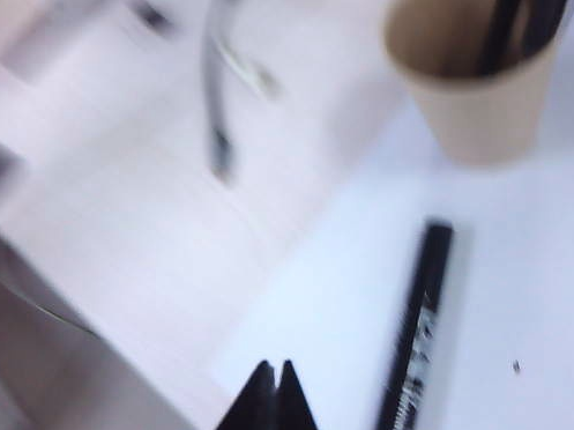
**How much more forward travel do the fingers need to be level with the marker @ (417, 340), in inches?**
4.2

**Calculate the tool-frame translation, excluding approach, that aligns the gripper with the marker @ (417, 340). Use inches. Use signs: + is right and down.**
[1.9, 4.7]

